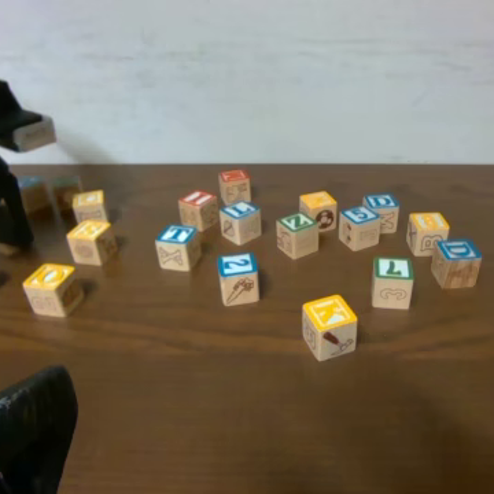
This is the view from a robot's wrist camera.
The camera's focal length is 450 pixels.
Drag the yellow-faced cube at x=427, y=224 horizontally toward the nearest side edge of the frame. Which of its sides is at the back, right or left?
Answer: left
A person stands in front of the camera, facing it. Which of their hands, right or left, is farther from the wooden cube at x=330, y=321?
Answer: right
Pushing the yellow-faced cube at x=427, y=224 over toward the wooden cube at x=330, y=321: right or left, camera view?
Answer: left
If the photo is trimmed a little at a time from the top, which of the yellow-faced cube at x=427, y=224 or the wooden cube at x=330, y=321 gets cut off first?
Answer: the yellow-faced cube
